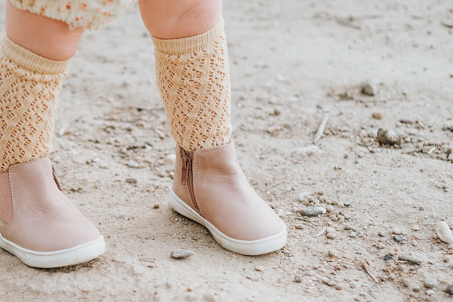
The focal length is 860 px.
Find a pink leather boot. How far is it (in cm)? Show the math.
Position in the image: (225, 201)
Edge pixels: (177, 154), (276, 249)
Size in the image = √((276 - 177)² + (249 - 154)²) = 137 px
True size ≈ 13.9 cm
Depth = focal length · true size / size in the image = 860 · 13.9 / 137 = 87.3 cm
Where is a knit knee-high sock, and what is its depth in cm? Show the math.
Position in the image: (20, 104)
Edge pixels: (5, 171), (28, 50)
Size in the image = √((28 - 5)² + (171 - 50)²) = 123 px
True size ≈ 11.5 cm
Depth = focal length · true size / size in the image = 860 · 11.5 / 123 = 80.4 cm
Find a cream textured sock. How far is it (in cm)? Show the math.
Position in the image: (196, 88)
Edge pixels: (191, 37), (202, 146)
Size in the image = √((202 - 191)² + (146 - 37)²) = 110 px
True size ≈ 10.8 cm
Depth = focal length · true size / size in the image = 860 · 10.8 / 110 = 84.4 cm
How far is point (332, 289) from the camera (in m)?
0.793
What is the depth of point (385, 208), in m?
0.911
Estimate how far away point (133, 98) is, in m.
1.217
